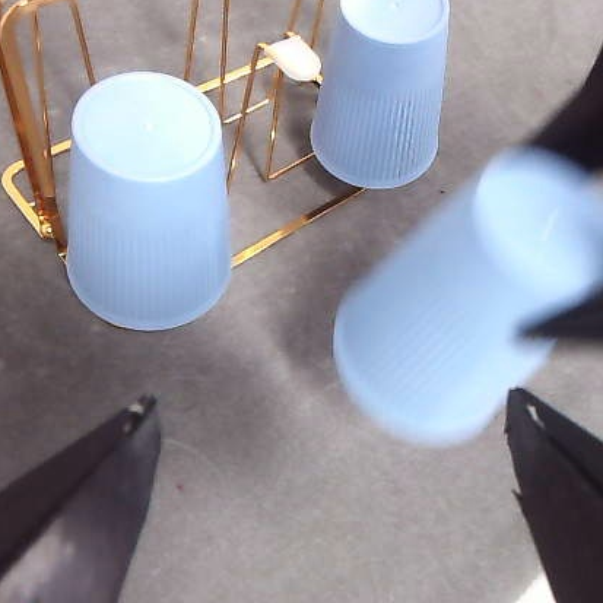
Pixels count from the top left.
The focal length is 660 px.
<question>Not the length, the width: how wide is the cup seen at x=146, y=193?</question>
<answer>65 millimeters.</answer>
